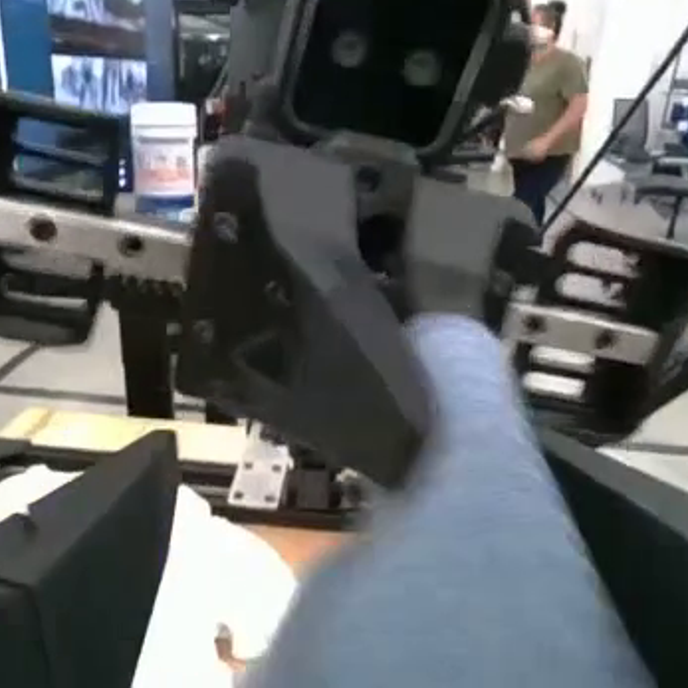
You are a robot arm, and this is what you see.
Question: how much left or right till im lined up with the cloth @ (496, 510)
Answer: Should be 15mm to the right.

